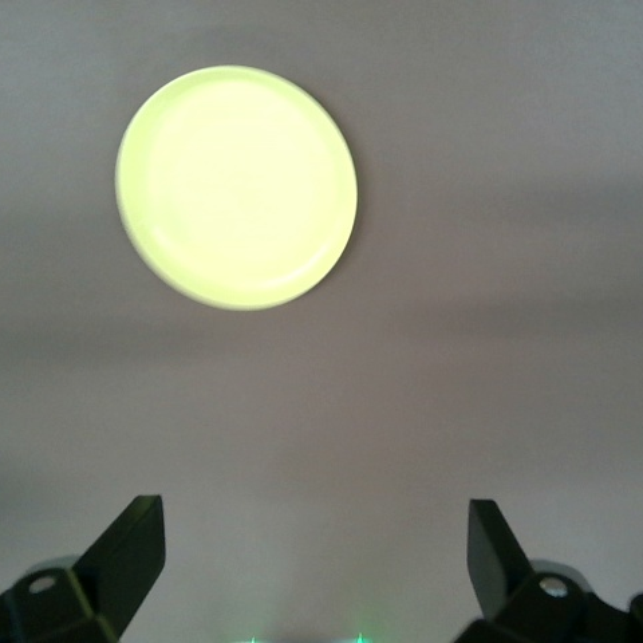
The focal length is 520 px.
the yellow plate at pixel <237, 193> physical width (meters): 0.188
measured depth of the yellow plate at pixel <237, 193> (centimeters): 41.8
